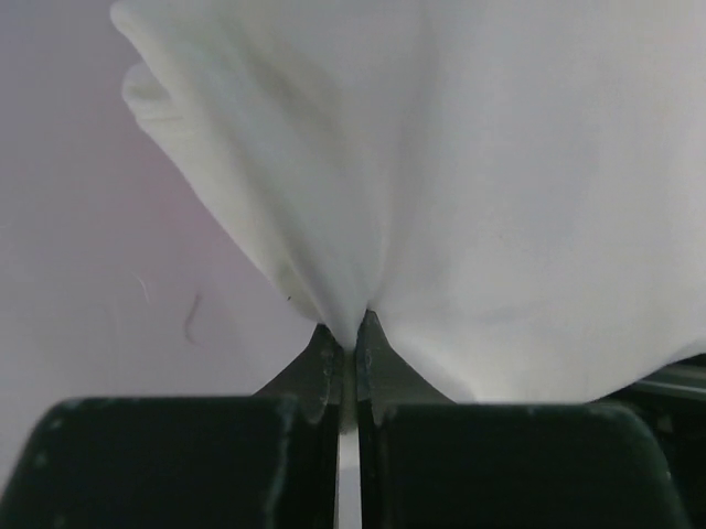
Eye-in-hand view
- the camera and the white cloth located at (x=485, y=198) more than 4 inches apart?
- Yes
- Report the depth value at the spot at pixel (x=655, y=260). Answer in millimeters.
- ~234 millimeters
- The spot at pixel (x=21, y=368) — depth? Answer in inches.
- ~9.2 inches
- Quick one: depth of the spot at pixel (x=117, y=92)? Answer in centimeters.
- ~24.6 centimeters
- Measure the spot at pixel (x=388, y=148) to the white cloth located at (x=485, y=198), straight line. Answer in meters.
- ~0.057 meters
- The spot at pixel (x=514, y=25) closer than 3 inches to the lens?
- No
